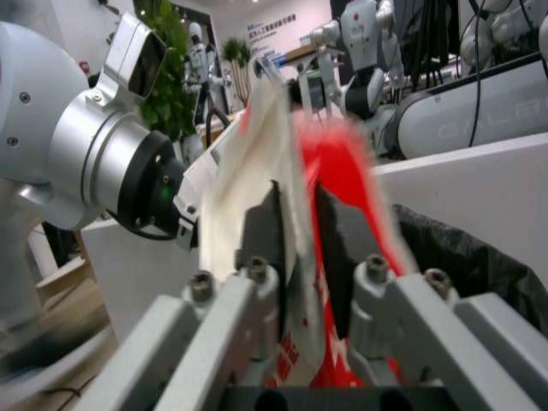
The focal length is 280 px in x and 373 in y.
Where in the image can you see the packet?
[285,171]

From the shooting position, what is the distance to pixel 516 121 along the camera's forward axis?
653 millimetres

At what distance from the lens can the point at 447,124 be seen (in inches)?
27.61

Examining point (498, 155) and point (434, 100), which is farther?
point (434, 100)

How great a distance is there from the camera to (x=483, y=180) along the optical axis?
0.258 meters

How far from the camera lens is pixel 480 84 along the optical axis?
68.4 cm

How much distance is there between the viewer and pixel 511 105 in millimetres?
649

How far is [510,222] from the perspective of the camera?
0.850 feet

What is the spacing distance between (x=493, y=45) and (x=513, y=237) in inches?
38.96

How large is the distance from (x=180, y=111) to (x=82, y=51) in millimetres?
1045

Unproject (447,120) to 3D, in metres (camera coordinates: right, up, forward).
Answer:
(0.438, 0.155, 0.701)

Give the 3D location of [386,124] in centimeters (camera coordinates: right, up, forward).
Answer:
(71.4, 37.6, 177.5)

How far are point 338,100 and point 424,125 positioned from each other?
5.002 ft

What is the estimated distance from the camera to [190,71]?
3257 mm

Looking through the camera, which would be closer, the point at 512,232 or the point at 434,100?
the point at 512,232

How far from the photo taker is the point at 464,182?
0.264m

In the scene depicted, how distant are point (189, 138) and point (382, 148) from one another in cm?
243.6
